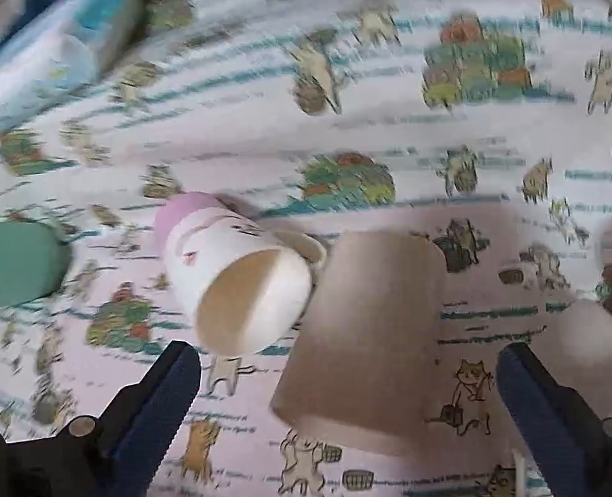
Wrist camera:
**Question:** Camera distance of the spot at x=121, y=430? Give it in centimetres. Return JSON.
**Answer:** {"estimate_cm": 7.2}

**Question:** How far is it from the spot at x=214, y=403 over to the spot at x=336, y=216? Give it in centimetres. Return JSON.
**Answer:** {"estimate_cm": 16.7}

**Question:** The spot at x=431, y=151 — depth? Give it in centimetres. Return JSON.
**Answer:** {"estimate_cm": 26.2}

**Question:** If I'm looking through this camera, how far away is the spot at x=214, y=403? Give it in centimetres. Return JSON.
**Answer:** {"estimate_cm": 23.3}

**Question:** From the camera, how far is the spot at x=417, y=91? Give it in centimetres. Return JSON.
**Answer:** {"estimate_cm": 22.1}

